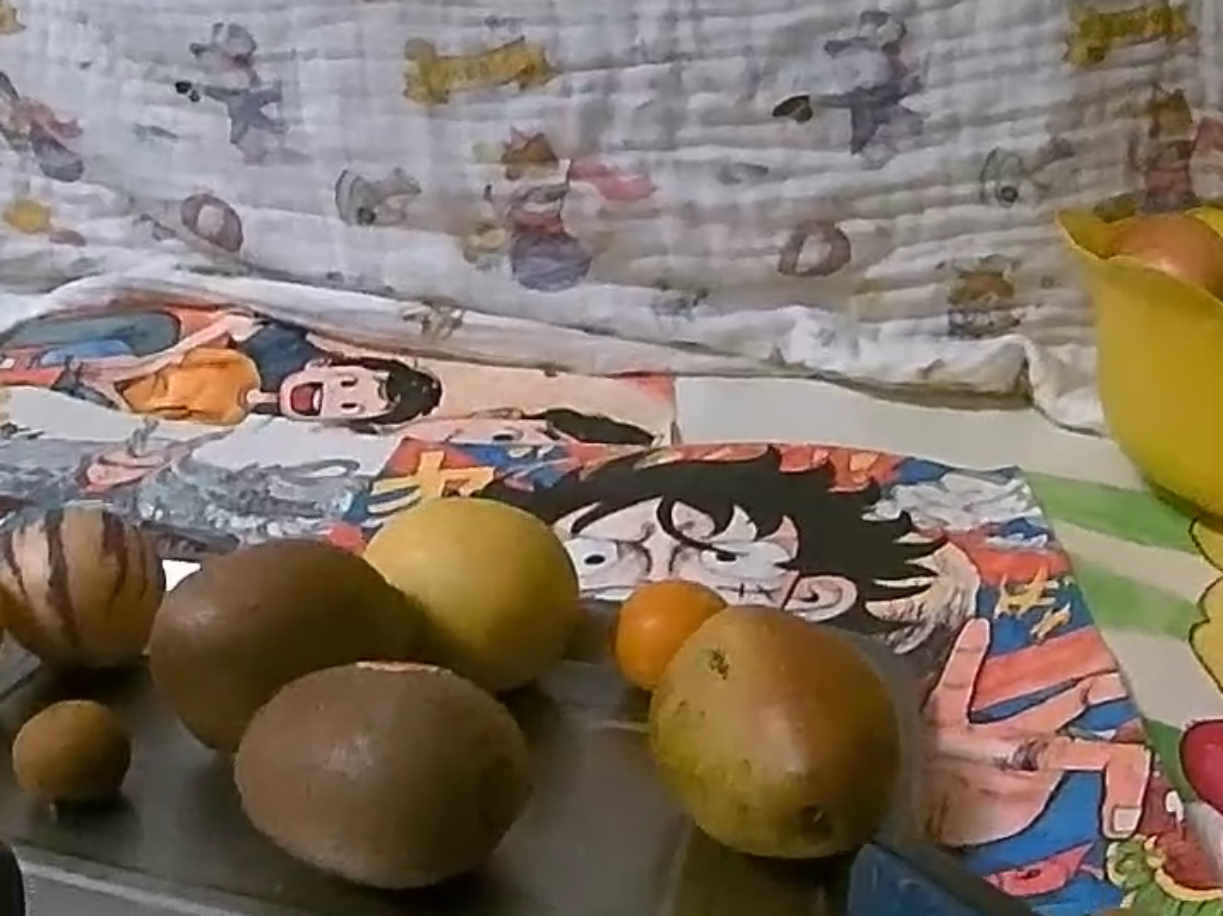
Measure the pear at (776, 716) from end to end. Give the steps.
Actual span ~ 5.4 cm
Edges: (759, 857), (789, 614)
Span in the image = sqrt((789 - 759)**2 + (857 - 614)**2) = 245 px
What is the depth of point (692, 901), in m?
0.27
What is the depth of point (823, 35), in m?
0.54
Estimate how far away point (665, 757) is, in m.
0.28
